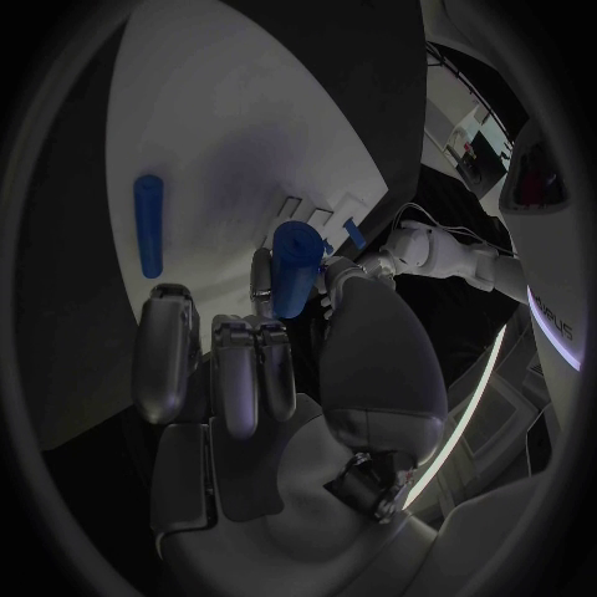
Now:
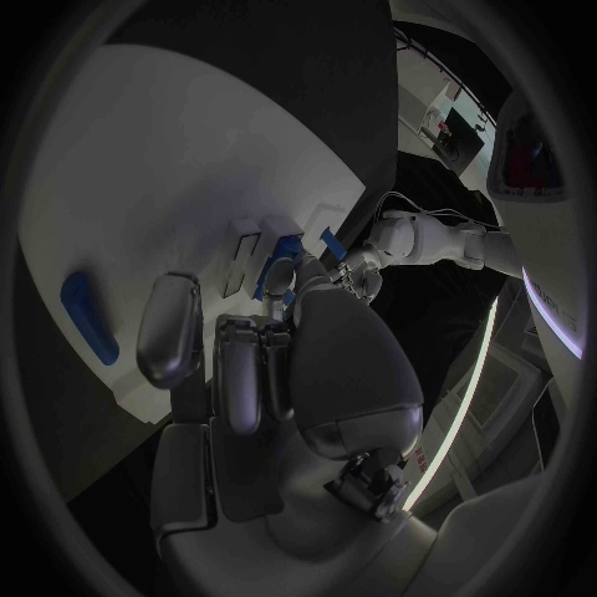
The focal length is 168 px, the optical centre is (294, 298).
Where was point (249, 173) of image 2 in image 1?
[301, 147]
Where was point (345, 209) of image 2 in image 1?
[368, 205]
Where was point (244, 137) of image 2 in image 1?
[303, 118]
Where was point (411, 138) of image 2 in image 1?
[436, 154]
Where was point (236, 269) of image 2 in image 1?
[275, 226]
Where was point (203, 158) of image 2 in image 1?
[273, 124]
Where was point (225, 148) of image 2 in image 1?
[289, 122]
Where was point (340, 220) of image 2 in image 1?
[362, 214]
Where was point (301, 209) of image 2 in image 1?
[332, 192]
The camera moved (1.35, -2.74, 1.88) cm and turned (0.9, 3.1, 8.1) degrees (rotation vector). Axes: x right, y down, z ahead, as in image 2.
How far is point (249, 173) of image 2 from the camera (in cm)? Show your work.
Same point in image 1: (301, 147)
Lens distortion: too large to triangulate
Depth ≈ 8.6 cm
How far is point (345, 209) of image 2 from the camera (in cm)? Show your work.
Same point in image 1: (368, 205)
Lens distortion: too large to triangulate
Depth ≈ 25.8 cm
